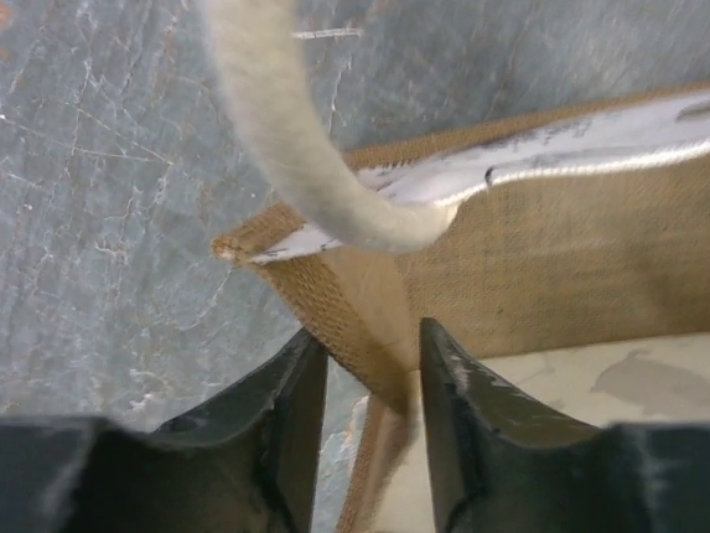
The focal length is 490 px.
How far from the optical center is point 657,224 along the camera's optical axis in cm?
24.0

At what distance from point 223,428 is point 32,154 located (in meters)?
0.295

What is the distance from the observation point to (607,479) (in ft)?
0.105

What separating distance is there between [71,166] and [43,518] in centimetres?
30.8

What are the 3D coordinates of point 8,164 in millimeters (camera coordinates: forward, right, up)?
(299, -209, 62)

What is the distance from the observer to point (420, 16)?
0.761 ft

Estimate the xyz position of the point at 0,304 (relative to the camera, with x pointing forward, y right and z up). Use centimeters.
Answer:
(33.2, -23.7, -2.5)

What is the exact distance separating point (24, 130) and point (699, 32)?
0.362 m

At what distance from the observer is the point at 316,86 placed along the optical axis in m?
0.251

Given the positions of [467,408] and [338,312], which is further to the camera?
[338,312]

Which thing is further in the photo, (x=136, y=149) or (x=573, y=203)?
(x=136, y=149)

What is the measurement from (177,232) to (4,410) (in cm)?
20.7

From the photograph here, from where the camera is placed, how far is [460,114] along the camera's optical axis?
242mm

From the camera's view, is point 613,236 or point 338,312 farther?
point 613,236

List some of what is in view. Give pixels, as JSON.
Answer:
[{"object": "cream handle", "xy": [285, 127]}]

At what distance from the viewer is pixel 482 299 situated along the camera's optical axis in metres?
0.269

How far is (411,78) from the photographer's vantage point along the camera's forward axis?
0.241 meters

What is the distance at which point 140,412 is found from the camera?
0.339 meters
